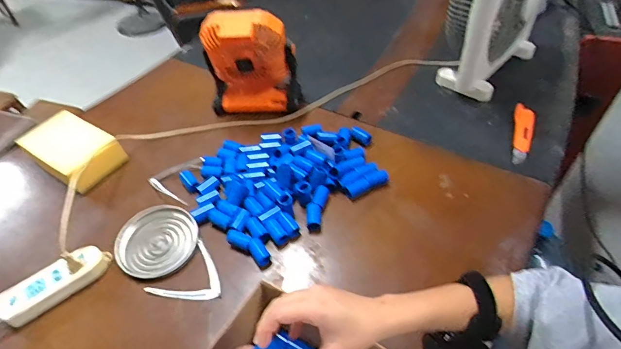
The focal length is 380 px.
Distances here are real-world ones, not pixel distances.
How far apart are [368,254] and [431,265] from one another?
0.107 meters

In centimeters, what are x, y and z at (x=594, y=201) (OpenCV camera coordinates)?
(99.7, 9.6, 133.8)

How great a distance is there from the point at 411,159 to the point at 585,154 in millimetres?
774

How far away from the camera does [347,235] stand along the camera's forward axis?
68.6cm

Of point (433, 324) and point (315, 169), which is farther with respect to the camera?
point (315, 169)

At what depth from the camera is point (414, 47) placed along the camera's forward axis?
1144mm

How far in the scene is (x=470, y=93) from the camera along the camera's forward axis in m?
0.893

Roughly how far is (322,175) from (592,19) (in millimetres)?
770

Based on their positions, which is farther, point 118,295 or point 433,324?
point 118,295

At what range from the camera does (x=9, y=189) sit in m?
0.863

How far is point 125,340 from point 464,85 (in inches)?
33.60

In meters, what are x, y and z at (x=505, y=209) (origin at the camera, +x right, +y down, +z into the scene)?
(0.346, 0.062, 0.677)

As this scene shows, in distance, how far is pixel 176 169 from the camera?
82.7 cm

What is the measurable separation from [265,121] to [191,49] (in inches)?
16.77

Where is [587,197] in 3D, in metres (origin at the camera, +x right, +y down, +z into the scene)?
(0.966, 0.079, 1.330)

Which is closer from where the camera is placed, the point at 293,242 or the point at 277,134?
the point at 293,242

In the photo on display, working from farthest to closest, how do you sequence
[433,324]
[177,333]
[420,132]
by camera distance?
1. [420,132]
2. [177,333]
3. [433,324]

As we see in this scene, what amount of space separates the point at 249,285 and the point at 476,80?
66.6 cm

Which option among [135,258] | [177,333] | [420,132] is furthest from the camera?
[420,132]

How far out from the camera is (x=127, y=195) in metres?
0.796

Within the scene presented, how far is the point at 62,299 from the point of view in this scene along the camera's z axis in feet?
2.120

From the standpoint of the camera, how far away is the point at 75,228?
732 millimetres

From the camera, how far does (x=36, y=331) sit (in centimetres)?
61.1
